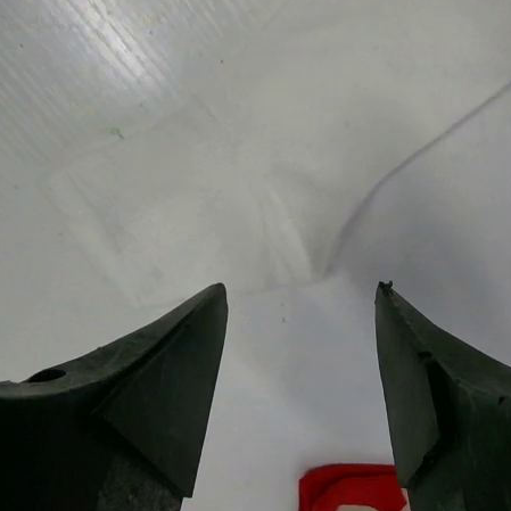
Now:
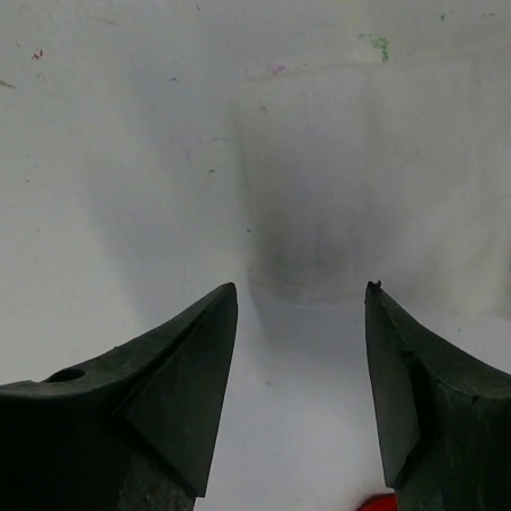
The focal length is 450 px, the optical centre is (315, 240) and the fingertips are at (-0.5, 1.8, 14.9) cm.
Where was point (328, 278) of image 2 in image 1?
[158, 286]
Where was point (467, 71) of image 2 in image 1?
[174, 126]
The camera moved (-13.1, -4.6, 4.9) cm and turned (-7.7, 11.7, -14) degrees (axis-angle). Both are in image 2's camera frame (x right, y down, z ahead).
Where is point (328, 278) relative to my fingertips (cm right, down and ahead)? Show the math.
Match in image 1: (158, 286)
Lens distortion: small
Without the rotation = (158, 286) rotated by (7.7, -11.7, 14) degrees = (46, 172)
Shift in x = 46 - 328 = -282 px
Pixels from centre = 46 - 315 = -269 px
Depth = (focal length × move right - pixels from centre × move ahead) / shift = (450 × (-13.1) - (-269) × 4.9) / (-282) = (-5895 - (-1318.1)) / (-282) = -4576.9 / (-282) = 16.2 cm
Right of the camera = (x - centre x) × depth / focal length = (328 - 315) × 16.2 / 450 = 0.5 cm
Down from the camera = (y - centre y) × depth / focal length = (278 - 240) × 16.2 / 450 = 1.4 cm
From the fingertips = (right, down, depth) - fingertips = (0.5, 1.4, 16.2) - (-0.5, 1.8, 14.9) = (1.0, -0.4, 1.3) cm
Between the fingers? maybe
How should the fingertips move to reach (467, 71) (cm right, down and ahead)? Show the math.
Match in image 1: (174, 126)
Lens distortion: small
Without the rotation = (174, 126) rotated by (7.7, -11.7, 14) degrees = (100, -2)
Shift in x = 100 - 467 = -367 px
Pixels from centre = 100 - 315 = -215 px
Depth = (focal length × move right - pixels from centre × move ahead) / shift = (450 × (-13.1) - (-215) × 4.9) / (-367) = (-5895 - (-1053.5)) / (-367) = -4841.5 / (-367) = 13.2 cm
Right of the camera = (x - centre x) × depth / focal length = (467 - 315) × 13.2 / 450 = 4.5 cm
Down from the camera = (y - centre y) × depth / focal length = (71 - 240) × 13.2 / 450 = -5.0 cm
From the fingertips = (right, down, depth) - fingertips = (4.5, -5.0, 13.2) - (-0.5, 1.8, 14.9) = (5.0, -6.8, -1.7) cm
Between the fingers? no
